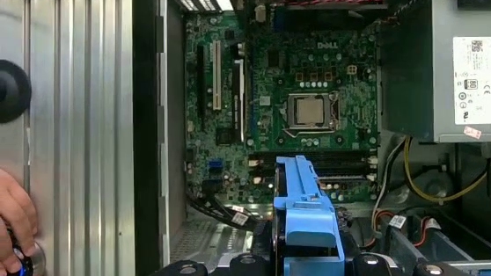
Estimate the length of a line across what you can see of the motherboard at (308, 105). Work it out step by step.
Actual size ≈ 24.3 cm
Edge pixels: (186, 105), (377, 105)
Size in pixels = 377 - 186 = 191 px
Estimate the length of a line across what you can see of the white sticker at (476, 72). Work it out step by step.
Actual size ≈ 7.7 cm
Edge pixels: (476, 37), (478, 123)
Size in pixels = √((478 - 476)² + (123 - 37)²) = 86 px
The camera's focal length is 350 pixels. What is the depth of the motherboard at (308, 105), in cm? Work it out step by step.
Depth = focal length · actual size / size in pixels = 350 · 24.3 / 191 = 44.5 cm
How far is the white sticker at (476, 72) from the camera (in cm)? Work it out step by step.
Depth = focal length · actual size / size in pixels = 350 · 7.7 / 86 = 31.3 cm
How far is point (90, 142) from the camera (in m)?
0.456
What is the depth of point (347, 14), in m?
0.333
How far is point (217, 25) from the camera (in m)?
0.443
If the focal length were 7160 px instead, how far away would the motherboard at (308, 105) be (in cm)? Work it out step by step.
Depth = focal length · actual size / size in pixels = 7160 · 24.3 / 191 = 910.9 cm
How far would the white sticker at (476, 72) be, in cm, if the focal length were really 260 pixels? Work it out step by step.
Depth = focal length · actual size / size in pixels = 260 · 7.7 / 86 = 23.3 cm
